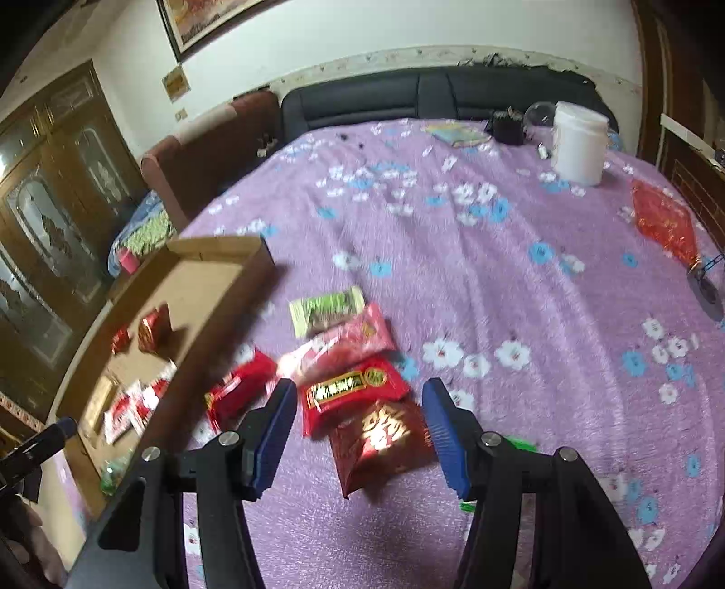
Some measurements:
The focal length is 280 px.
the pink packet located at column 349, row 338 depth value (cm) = 17.6
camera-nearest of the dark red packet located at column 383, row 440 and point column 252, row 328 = dark red packet located at column 383, row 440
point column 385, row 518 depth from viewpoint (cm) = 12.2
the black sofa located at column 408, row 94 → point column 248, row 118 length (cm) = 90.1
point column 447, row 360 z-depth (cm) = 17.5
